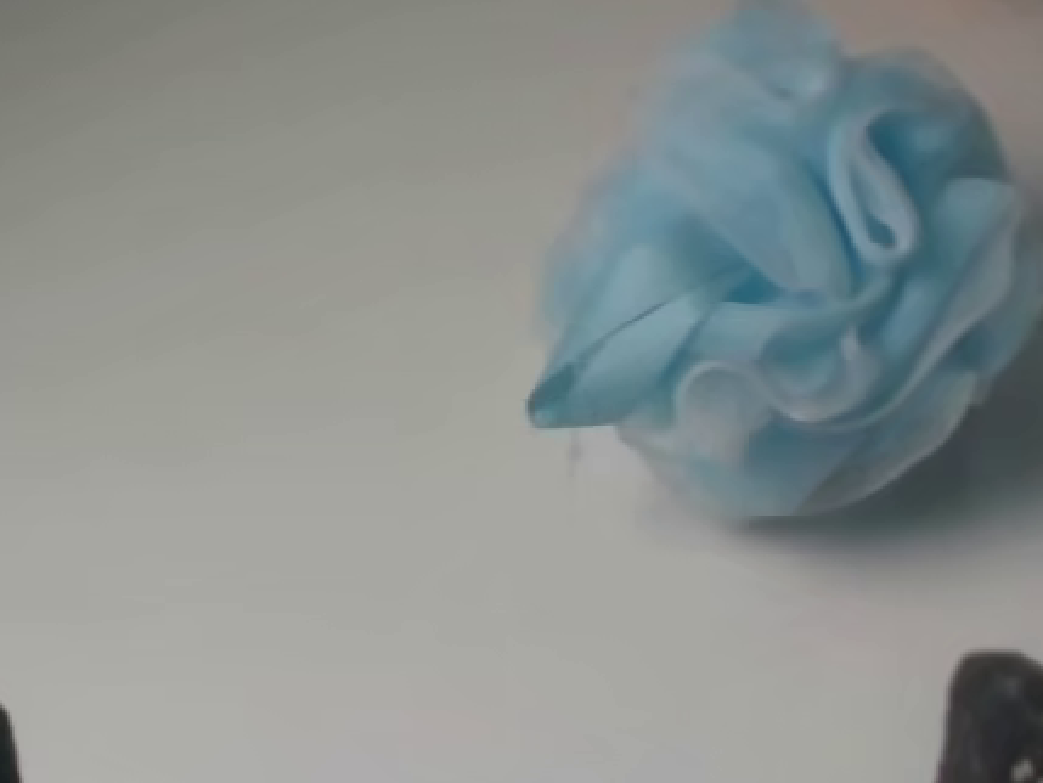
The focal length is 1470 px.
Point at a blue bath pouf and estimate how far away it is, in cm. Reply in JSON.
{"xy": [796, 324], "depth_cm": 36.4}
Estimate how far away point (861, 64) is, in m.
0.386
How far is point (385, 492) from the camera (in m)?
0.460
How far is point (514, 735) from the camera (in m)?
0.404
